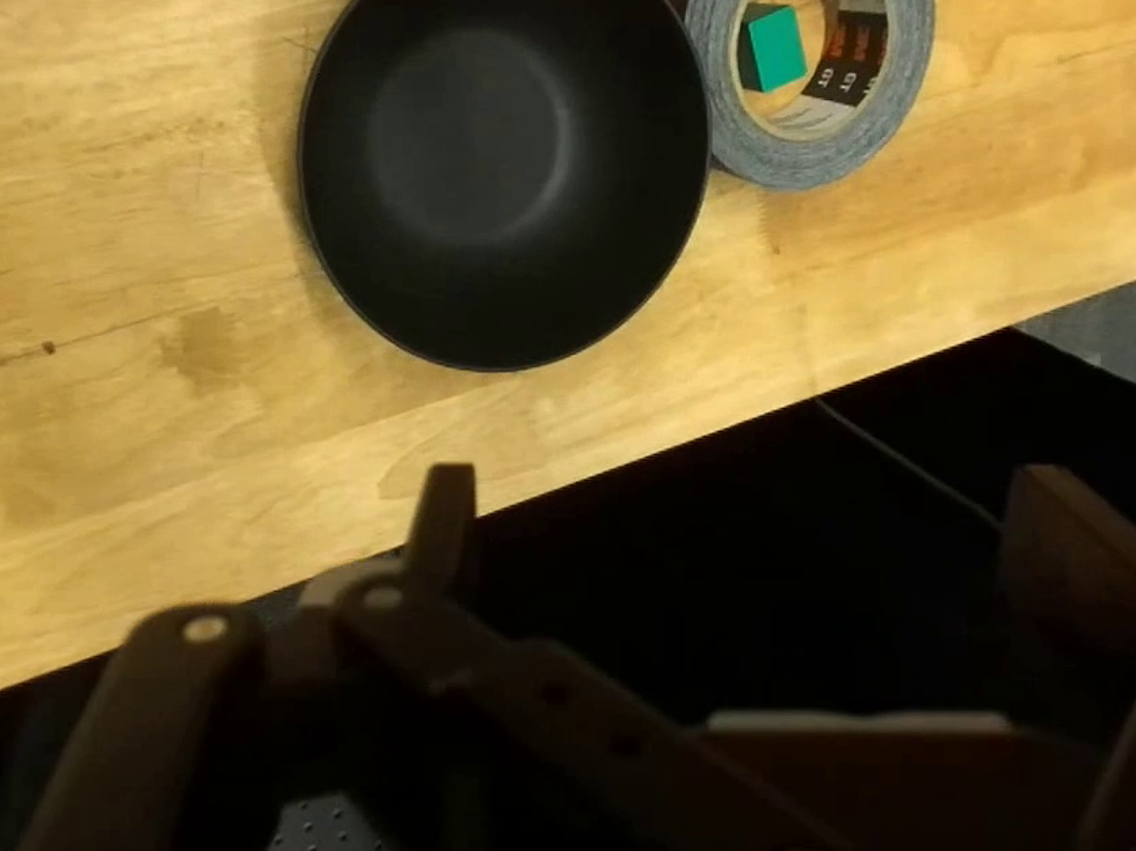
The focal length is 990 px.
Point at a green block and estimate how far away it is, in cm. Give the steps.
Pixel: (776, 49)
Opposite edges: (772, 7), (772, 92)
Size in pixels = 92 − 7 = 85 px
Real size ≈ 3.6 cm
Distance = focal length × real size / size in pixels = 990 × 3.6 / 85 = 41.9 cm
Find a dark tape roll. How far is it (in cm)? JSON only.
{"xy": [899, 26], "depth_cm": 44.2}
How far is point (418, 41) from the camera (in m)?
0.411
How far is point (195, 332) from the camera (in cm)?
42.9
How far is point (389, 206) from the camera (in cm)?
43.1
